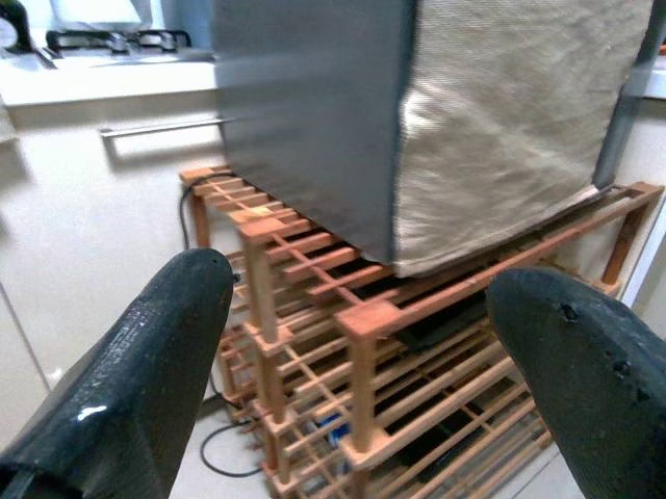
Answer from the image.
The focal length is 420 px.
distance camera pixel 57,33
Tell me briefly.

Maybe 66 cm.

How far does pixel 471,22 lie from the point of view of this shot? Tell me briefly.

Estimated at 30 cm.

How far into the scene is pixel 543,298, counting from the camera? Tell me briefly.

8 cm from the camera.

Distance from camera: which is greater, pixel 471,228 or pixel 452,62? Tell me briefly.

Pixel 471,228, I'd say.

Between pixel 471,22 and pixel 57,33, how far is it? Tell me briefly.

roughly 68 cm

